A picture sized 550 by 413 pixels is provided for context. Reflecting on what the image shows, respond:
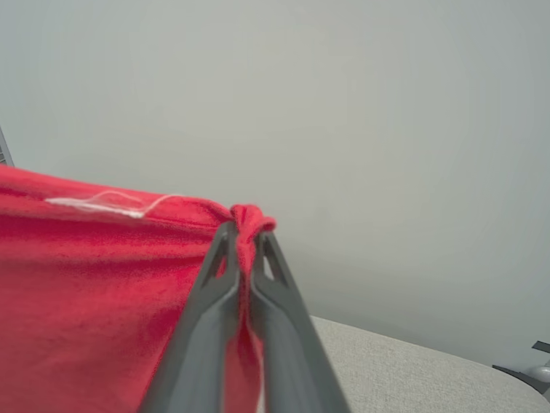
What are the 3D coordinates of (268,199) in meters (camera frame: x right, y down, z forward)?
(-0.012, -0.011, 0.618)

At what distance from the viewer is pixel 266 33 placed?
46.9 cm

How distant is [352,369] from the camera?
45.9 centimetres

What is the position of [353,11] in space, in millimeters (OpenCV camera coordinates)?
(92, -230, 427)

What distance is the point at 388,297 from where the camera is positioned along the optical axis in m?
0.652

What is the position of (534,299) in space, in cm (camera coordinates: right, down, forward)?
(38.1, 13.8, 56.7)

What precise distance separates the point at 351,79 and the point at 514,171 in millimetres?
233

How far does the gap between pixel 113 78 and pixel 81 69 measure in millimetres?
73

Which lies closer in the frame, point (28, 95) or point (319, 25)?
point (319, 25)

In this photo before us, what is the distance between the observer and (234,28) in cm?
47.8

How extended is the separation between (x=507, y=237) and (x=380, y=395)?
28.0 centimetres

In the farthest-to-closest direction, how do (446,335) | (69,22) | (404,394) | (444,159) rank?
(446,335) → (69,22) → (444,159) → (404,394)

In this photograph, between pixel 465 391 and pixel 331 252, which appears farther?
pixel 331 252

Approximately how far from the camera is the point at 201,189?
65.5cm

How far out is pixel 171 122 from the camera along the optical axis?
1.951 ft

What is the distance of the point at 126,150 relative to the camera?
0.664 metres

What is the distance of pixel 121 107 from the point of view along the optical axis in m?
0.612

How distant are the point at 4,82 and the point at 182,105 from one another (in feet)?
1.431

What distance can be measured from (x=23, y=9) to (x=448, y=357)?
34.28 inches

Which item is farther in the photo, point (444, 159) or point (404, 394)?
point (444, 159)

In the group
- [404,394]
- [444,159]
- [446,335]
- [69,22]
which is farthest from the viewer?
[446,335]

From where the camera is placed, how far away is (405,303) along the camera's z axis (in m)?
0.648

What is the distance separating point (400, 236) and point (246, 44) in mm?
366
